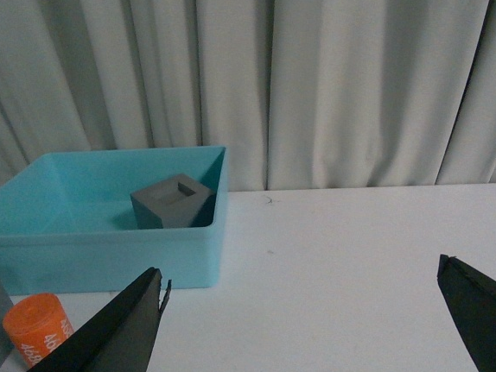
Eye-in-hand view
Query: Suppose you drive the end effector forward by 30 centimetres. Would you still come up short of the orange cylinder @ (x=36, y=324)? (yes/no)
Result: No
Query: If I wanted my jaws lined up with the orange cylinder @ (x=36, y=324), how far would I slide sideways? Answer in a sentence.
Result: The left/right displacement of the orange cylinder @ (x=36, y=324) relative to the tool tip is 8.2 inches to the left.
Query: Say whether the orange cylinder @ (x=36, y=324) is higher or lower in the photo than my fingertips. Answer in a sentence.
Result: In the photo, the orange cylinder @ (x=36, y=324) appears lower than the fingertips.
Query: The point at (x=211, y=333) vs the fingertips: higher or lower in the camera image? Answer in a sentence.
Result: In the camera image, the point at (x=211, y=333) appears lower than the fingertips.
